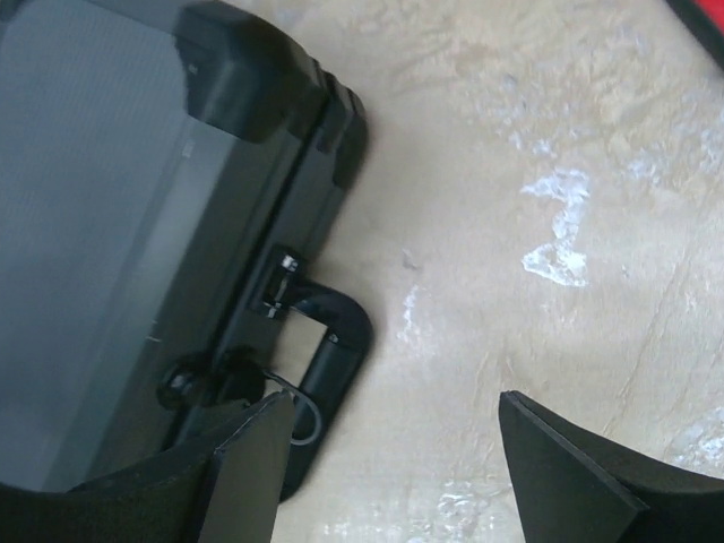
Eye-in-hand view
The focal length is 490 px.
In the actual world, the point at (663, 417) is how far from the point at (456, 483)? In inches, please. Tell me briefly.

The distance is about 4.2 in.

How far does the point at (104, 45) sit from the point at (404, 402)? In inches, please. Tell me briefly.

Looks like 9.3 in.

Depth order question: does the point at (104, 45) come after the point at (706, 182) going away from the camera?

yes

